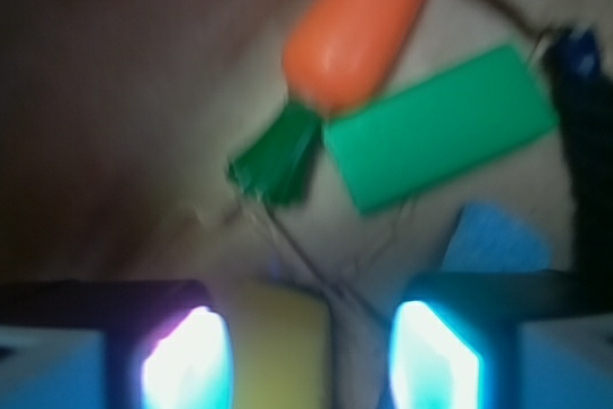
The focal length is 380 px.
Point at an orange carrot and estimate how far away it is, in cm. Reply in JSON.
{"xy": [342, 49], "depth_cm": 9.7}
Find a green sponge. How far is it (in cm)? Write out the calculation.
Location: (484, 107)
Endpoints: (340, 172), (536, 83)
Size in the image = sqrt((536 - 340)^2 + (172 - 83)^2) = 215 px
True size ≈ 6.0 cm
Distance = focal length * true size / size in the image = 380 * 6.0 / 215 = 10.6 cm
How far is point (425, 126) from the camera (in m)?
0.10
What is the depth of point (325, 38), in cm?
9.7
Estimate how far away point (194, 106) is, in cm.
12.1
